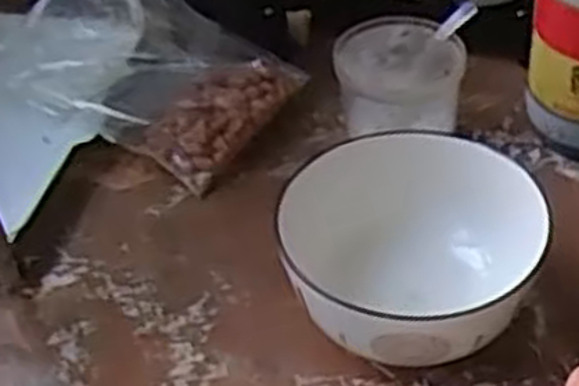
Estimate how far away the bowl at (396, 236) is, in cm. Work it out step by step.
Edges: (276, 236), (551, 236)
Real span parallel to the image plane ≈ 14.6 cm
Apparent span = 551 - 276 = 275 px
Focal length ≈ 990 px
Distance from the camera = focal length * real span / apparent span = 990 * 14.6 / 275 = 52.6 cm
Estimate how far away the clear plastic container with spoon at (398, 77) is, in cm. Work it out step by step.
Edges: (332, 69), (465, 69)
Real span parallel to the image plane ≈ 8.6 cm
Apparent span = 465 - 332 = 133 px
Distance from the camera = focal length * real span / apparent span = 990 * 8.6 / 133 = 64.0 cm
